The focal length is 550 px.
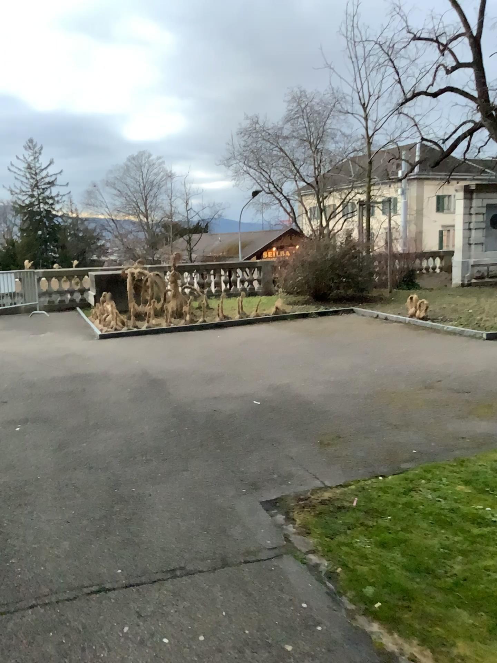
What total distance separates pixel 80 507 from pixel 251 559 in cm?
110

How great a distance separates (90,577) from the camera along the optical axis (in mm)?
2486

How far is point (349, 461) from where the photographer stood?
371 centimetres

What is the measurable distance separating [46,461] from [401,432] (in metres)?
2.58

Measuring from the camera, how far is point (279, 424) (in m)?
4.45

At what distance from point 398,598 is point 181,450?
2013 mm

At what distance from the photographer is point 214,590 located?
7.84 feet

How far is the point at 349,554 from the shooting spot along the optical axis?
261 centimetres

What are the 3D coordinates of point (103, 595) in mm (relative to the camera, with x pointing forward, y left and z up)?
(2359, 616, -1161)

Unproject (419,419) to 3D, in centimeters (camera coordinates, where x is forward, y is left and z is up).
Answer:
(443, -138, -77)

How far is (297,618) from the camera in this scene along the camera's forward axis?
2207mm

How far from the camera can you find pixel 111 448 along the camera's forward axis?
4.01 metres

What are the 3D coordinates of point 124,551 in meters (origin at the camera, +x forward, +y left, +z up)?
(2.69, 0.60, -1.11)

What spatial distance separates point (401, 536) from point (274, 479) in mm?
952

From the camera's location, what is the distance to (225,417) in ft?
15.3

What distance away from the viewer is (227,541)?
9.09 ft

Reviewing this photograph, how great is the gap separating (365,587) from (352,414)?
92.1 inches
